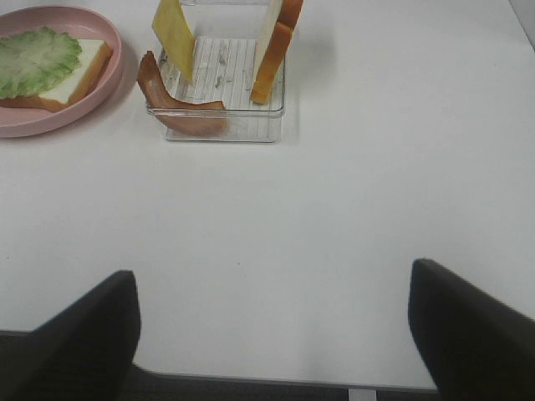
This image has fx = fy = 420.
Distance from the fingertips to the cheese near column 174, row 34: 41 centimeters.
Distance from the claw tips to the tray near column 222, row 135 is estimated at 32 centimeters.
